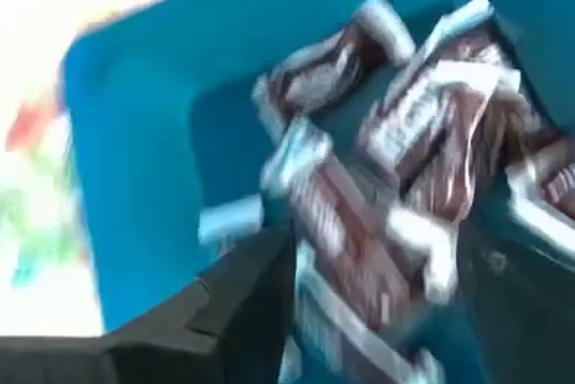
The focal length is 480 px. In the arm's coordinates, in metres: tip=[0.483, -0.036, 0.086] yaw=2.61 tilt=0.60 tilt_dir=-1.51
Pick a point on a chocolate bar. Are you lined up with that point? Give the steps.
Chocolate bar: pixel (568, 181)
Going straight down, the gripper lands at: (436, 237)
Offset right in the image ≈ 0.046 m
Offset up in the image ≈ 0.020 m
Image right, in the arm's axes = (cos(yaw), sin(yaw)) = (cos(2.61), sin(2.61)) = (-0.862, 0.507)
Image up, in the arm's axes = (-sin(yaw), cos(yaw)) = (-0.507, -0.862)
Move = offset right × image right + offset up × image up = 0.046 × (-0.862, 0.507) + 0.020 × (-0.507, -0.862) = (-0.050, 0.006) m
Goal = tip + move = (0.483, -0.036) + (-0.050, 0.006) = (0.433, -0.030) m
Length of the move = √((-0.050)² + 0.006²) = 0.050 m
Lined up (within 0.02 m)? 0.050 ≥ 0.02, so no
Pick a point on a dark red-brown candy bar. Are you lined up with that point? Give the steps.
Dark red-brown candy bar: pixel (324, 69)
Going straight down, the gripper lands at: (436, 237)
Offset right in the image ≈ -0.046 m
Offset up in the image ≈ 0.070 m
Image right, in the arm's axes = (cos(yaw), sin(yaw)) = (cos(2.61), sin(2.61)) = (-0.862, 0.507)
Image up, in the arm's axes = (-sin(yaw), cos(yaw)) = (-0.507, -0.862)
Move = offset right × image right + offset up × image up = -0.046 × (-0.862, 0.507) + 0.070 × (-0.507, -0.862) = (0.004, -0.084) m
Goal = tip + move = (0.483, -0.036) + (0.004, -0.084) = (0.487, -0.120) m
Length of the move = √(0.004² + (-0.084)²) = 0.084 m
Lined up (within 0.02 m)? 0.084 ≥ 0.02, so no
